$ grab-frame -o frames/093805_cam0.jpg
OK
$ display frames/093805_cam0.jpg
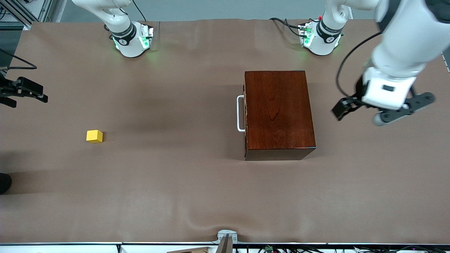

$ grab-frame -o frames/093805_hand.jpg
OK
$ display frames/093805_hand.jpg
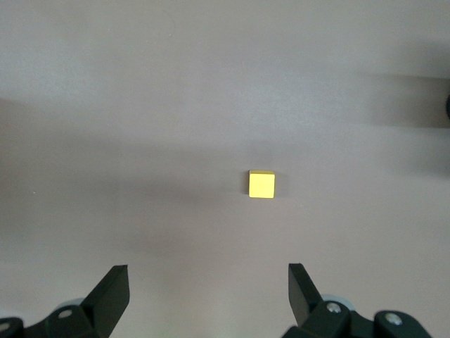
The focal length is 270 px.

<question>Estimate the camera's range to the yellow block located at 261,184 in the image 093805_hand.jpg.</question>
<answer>553 mm</answer>
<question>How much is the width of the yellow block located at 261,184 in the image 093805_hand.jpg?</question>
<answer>54 mm</answer>
